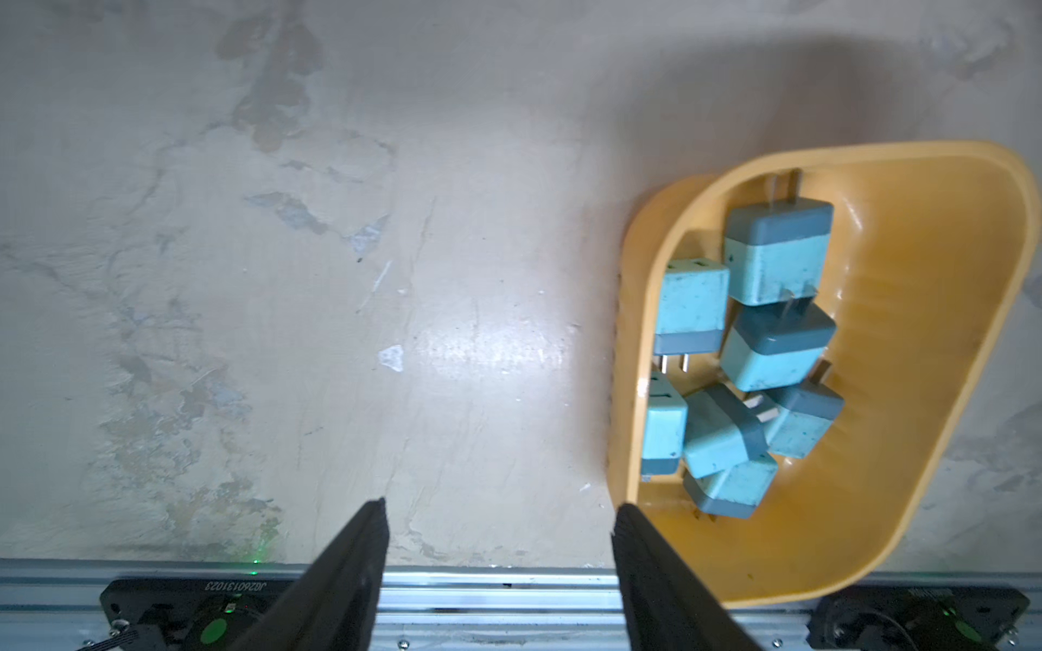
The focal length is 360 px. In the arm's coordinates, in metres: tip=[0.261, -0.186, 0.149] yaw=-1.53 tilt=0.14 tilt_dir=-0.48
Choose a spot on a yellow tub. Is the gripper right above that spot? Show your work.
Yellow tub: pixel (935, 224)
Spot straight below the gripper: (493, 327)
Error right in the image ≈ 0.218 m
Error up in the image ≈ 0.059 m
Image right, in the arm's axes = (cos(yaw), sin(yaw)) = (cos(-1.53), sin(-1.53)) = (0.041, -0.999)
Image up, in the arm's axes = (-sin(yaw), cos(yaw)) = (0.999, 0.041)
Move = error right · image right + error up · image up = 0.218 · (0.041, -0.999) + 0.059 · (0.999, 0.041) = (0.068, -0.215) m
New position = tip + move = (0.261, -0.186) + (0.068, -0.215) = (0.329, -0.401) m
Distance to move = √(0.068² + (-0.215)²) = 0.225 m
Lined up (within 0.02 m)? 0.225 ≥ 0.02, so no
